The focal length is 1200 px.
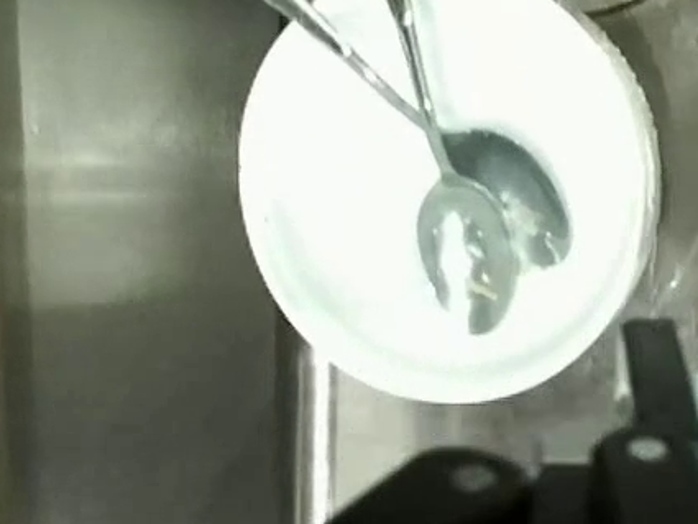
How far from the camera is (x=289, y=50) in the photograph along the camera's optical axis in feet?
1.498

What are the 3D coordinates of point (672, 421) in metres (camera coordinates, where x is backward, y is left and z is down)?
(-0.132, -0.037, 0.018)

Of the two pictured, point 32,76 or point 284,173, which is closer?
point 32,76

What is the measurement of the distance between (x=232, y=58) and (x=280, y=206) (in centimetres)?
6.7

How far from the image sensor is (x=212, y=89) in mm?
491

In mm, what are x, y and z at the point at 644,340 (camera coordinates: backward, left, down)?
(-155, -39, 10)

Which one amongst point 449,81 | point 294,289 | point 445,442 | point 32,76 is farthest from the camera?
point 445,442

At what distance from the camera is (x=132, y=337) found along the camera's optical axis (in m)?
0.478

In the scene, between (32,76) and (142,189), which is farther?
(142,189)

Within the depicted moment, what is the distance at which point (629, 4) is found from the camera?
0.457m

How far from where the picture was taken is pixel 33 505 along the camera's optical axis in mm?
447

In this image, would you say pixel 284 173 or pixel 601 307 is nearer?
pixel 601 307

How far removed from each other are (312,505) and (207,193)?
0.167 metres

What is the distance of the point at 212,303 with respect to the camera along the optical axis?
519 millimetres

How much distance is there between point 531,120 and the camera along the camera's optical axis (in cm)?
43.9

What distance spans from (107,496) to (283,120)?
16.1cm

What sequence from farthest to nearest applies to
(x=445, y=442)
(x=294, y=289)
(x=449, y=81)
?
(x=445, y=442)
(x=294, y=289)
(x=449, y=81)

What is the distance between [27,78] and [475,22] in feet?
0.493

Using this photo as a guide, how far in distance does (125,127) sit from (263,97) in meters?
0.051

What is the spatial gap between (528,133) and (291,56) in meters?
0.093

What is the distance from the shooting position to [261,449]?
56.5 centimetres

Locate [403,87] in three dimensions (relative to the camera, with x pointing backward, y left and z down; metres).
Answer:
(-0.455, -0.021, -0.065)

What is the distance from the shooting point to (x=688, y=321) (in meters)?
0.462
